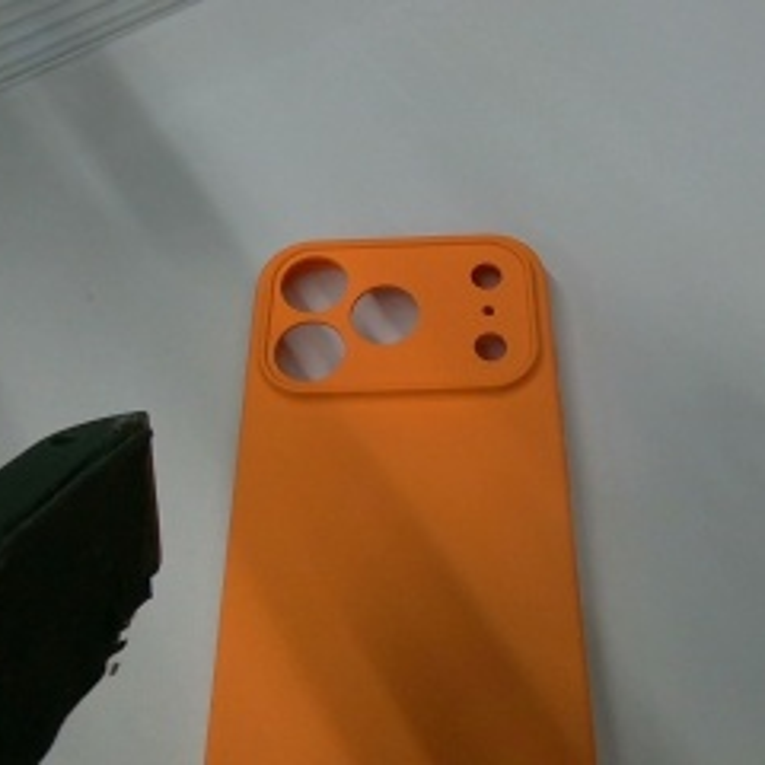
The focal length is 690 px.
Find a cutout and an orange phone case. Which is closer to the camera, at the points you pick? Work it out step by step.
Cutout: pixel (384, 310), depth ≈ 17.5 cm
Orange phone case: pixel (403, 629), depth ≈ 14.1 cm
Comparison: 14.1 < 17.5
Closer to the camera: orange phone case
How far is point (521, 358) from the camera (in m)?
0.163
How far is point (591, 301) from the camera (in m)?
0.186
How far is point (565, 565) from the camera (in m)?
0.145
